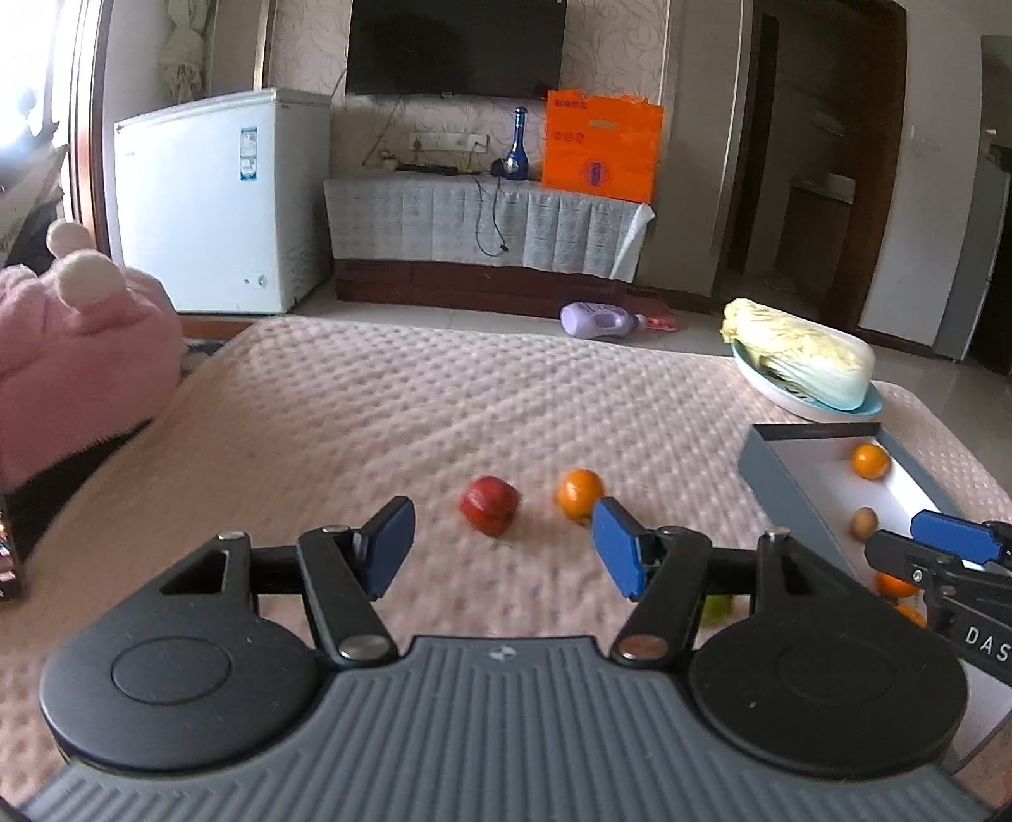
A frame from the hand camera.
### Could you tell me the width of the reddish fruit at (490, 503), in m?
0.034 m

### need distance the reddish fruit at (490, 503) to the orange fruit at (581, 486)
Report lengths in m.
0.059 m

